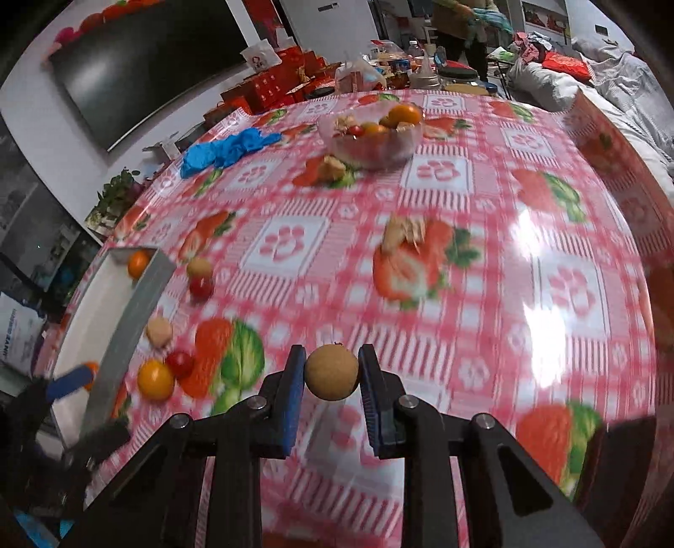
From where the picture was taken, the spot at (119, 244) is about 14.1 inches away.
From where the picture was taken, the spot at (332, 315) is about 7.1 inches away.
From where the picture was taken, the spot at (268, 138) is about 15.9 inches away.
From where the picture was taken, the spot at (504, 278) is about 6.1 inches away.
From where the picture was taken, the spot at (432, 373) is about 5.5 inches away.
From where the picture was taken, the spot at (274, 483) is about 4.9 inches away.
